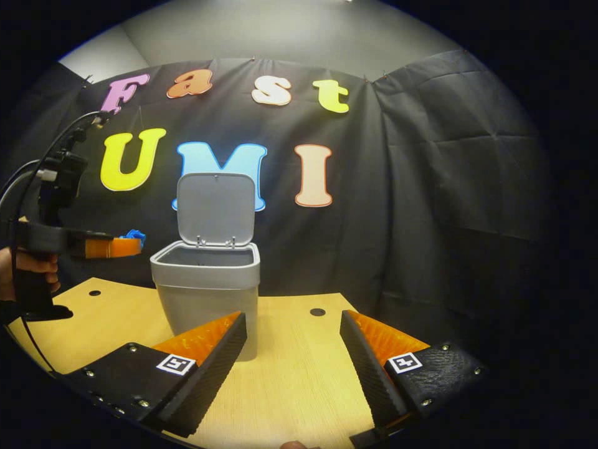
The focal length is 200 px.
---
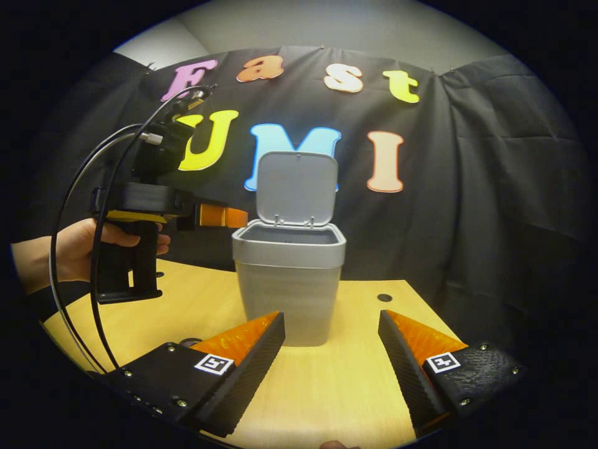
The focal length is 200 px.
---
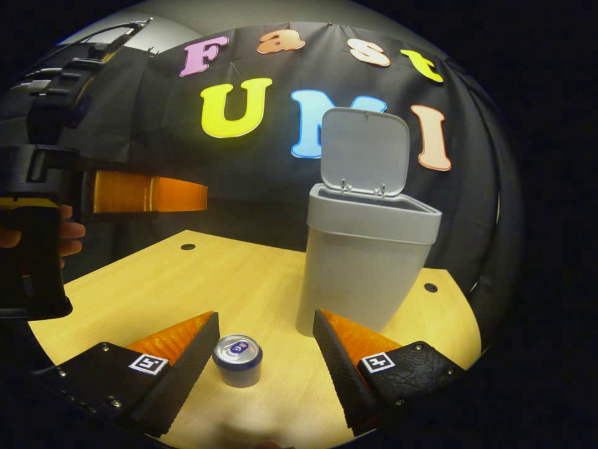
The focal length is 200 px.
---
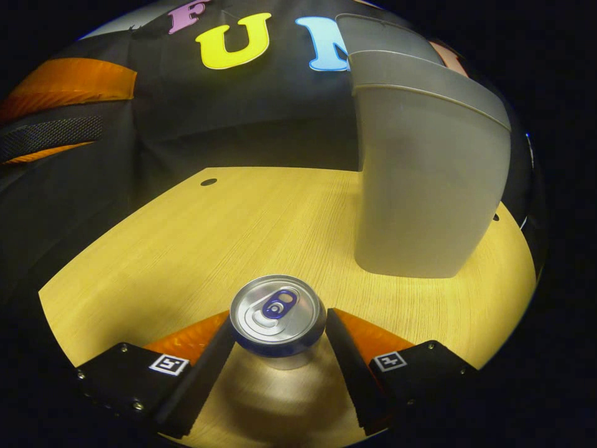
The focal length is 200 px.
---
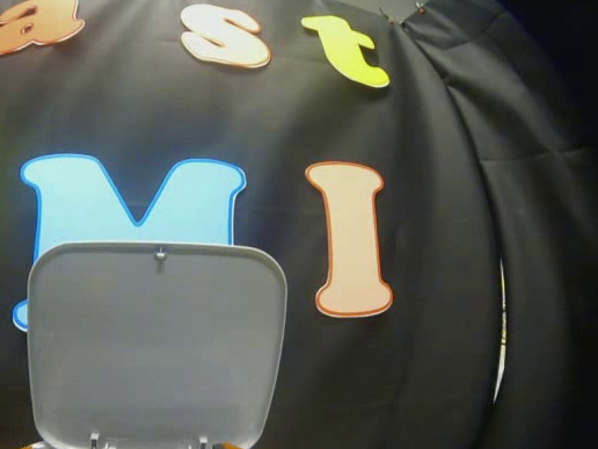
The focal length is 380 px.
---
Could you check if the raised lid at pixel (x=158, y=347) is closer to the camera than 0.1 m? No.
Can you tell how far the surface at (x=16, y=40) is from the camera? 0.49 m.
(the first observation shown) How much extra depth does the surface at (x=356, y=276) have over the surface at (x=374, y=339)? 0.77 m.
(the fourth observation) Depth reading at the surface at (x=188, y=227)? 0.37 m.
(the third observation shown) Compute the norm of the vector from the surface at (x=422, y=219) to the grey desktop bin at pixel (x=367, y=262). 0.10 m.
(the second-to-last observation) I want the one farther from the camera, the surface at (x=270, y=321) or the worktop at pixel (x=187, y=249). The worktop at pixel (x=187, y=249).
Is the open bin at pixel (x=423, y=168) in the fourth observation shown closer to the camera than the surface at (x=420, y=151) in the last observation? Yes.
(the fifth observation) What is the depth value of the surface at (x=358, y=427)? 0.59 m.
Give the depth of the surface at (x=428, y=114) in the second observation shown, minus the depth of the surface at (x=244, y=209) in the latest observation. 0.10 m.
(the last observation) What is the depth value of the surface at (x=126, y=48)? 0.58 m.
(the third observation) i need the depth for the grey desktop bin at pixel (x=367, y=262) 0.27 m.
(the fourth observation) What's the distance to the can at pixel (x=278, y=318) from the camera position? 0.11 m.
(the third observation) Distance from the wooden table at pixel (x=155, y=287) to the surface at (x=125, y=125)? 0.89 m.
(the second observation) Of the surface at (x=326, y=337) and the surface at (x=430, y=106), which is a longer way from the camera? The surface at (x=430, y=106).
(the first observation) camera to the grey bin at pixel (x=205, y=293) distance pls 0.30 m.
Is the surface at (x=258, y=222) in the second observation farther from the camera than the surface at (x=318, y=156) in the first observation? No.
